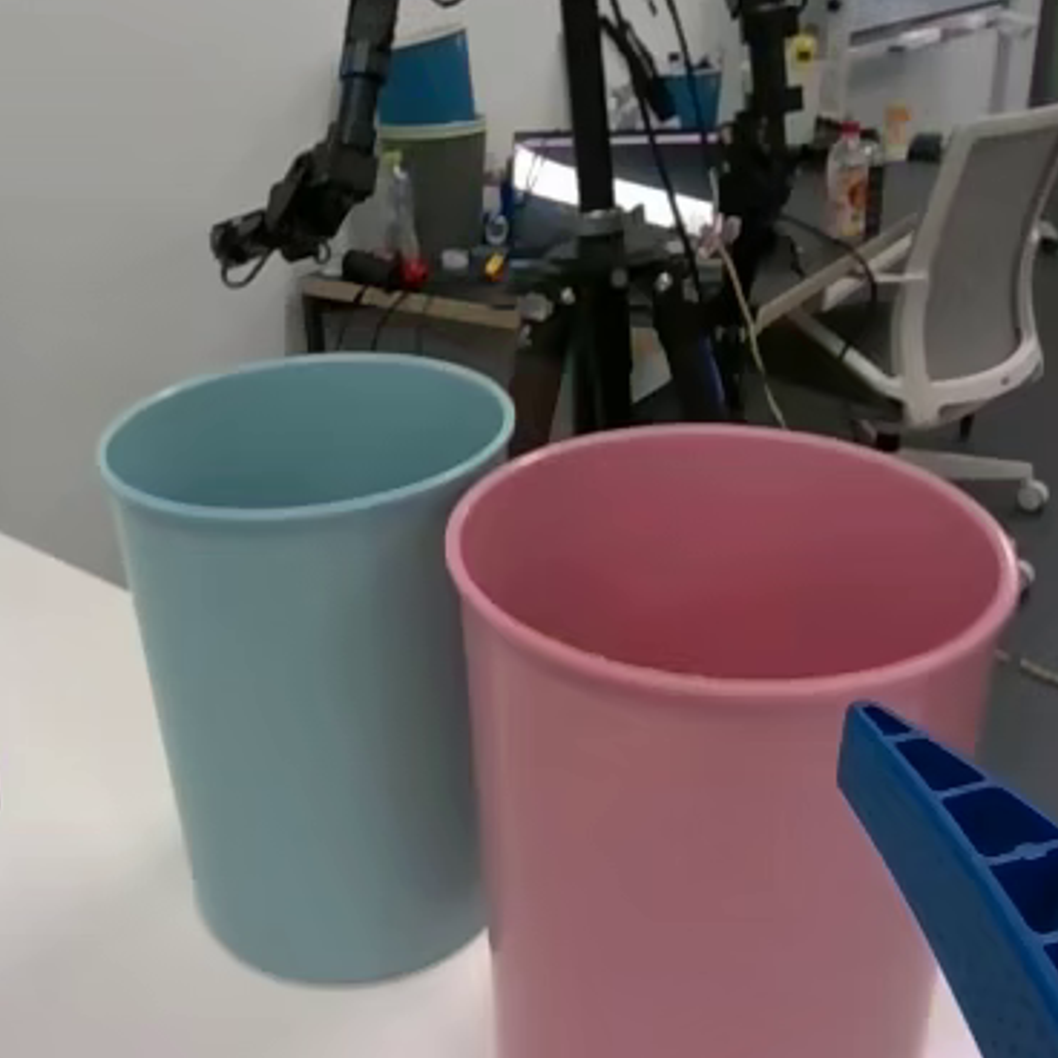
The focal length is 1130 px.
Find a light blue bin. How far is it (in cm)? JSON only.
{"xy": [323, 697], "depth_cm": 40.5}
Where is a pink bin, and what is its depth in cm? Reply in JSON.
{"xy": [728, 823], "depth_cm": 28.4}
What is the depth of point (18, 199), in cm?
157.3
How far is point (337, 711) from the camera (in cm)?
40.8
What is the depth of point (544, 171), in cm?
194.5
